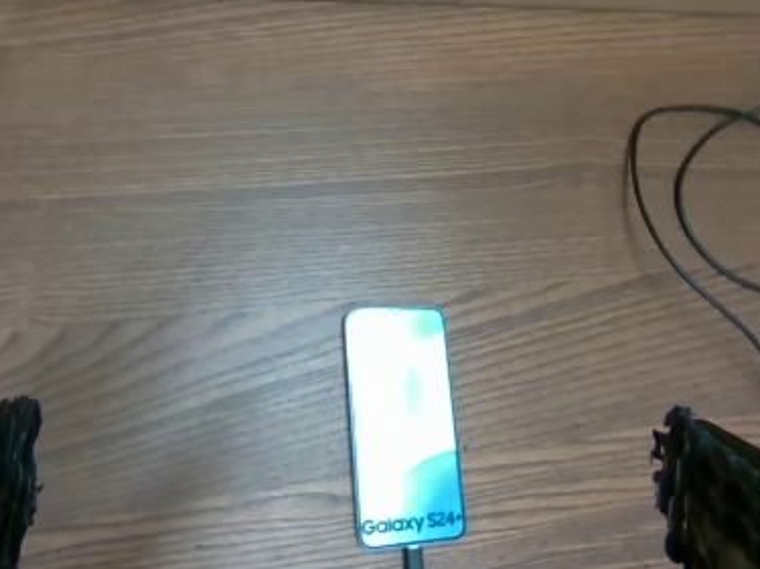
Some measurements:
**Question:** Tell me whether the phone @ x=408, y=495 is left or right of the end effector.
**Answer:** Right

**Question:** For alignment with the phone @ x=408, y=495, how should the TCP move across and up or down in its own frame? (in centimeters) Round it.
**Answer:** 4 cm to the right, 29 cm down

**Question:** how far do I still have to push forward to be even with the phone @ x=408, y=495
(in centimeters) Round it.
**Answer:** Approximately 24 cm

